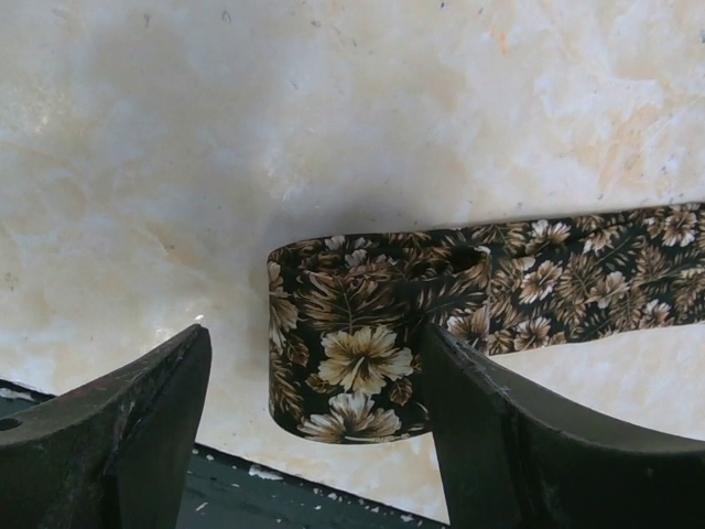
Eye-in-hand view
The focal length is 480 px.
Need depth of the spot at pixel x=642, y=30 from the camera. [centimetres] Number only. 21.2
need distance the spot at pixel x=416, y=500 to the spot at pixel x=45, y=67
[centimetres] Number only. 25.1
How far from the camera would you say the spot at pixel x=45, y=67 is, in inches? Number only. 4.9
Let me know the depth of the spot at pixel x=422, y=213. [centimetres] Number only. 19.4
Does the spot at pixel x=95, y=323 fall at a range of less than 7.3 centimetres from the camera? Nope.
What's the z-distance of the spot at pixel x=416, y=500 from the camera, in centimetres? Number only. 25.4
